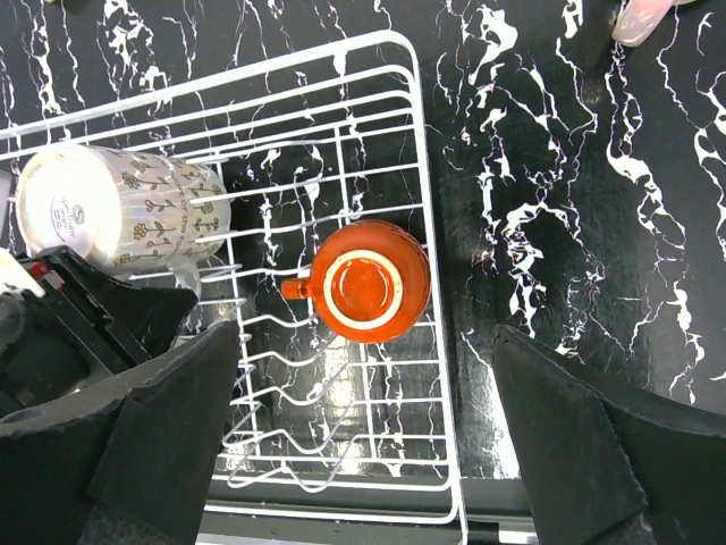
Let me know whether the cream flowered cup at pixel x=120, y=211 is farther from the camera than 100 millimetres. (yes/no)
yes
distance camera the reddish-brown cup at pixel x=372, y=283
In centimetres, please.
roughly 27.6 centimetres
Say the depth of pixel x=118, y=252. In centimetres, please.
roughly 27.9 centimetres
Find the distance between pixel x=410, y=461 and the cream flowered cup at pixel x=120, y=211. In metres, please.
roughly 0.292 metres
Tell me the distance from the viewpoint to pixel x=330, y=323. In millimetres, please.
roughly 292 millimetres
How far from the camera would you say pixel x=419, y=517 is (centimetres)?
roughly 37.8 centimetres
